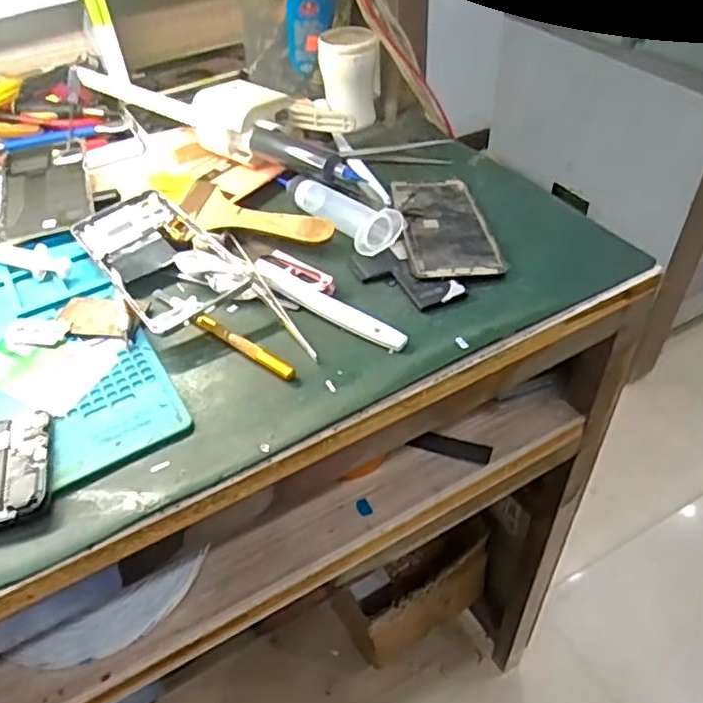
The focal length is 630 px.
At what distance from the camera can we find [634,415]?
1.243m

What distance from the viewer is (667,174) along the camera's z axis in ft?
3.585

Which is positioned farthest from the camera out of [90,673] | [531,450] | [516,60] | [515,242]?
[516,60]

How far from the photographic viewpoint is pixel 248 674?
3.304 ft

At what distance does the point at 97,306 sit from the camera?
1.452 feet

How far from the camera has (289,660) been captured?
101.1cm

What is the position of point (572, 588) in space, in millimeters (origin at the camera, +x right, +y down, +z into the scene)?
(368, 395, 1054)

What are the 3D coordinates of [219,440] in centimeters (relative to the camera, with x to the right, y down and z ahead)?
(-7.5, 5.0, 35.8)

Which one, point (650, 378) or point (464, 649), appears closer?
point (464, 649)

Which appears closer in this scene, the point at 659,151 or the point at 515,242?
the point at 515,242

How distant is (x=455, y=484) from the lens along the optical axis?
50.8 centimetres

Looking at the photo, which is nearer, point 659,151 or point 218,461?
point 218,461

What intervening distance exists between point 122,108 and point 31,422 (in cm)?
41.6

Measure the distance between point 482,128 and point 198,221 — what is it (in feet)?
3.745

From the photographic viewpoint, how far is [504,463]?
524 mm

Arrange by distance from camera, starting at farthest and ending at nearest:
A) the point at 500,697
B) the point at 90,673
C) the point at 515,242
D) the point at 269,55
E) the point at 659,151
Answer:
the point at 659,151
the point at 500,697
the point at 269,55
the point at 515,242
the point at 90,673

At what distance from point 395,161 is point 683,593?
922 millimetres

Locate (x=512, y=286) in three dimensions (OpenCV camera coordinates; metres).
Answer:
(0.112, -0.045, 0.440)

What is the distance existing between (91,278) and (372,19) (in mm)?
308

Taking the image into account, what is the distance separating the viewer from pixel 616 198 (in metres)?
1.224

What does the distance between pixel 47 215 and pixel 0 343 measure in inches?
5.71

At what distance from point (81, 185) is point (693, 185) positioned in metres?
0.945

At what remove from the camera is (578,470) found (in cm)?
61.5
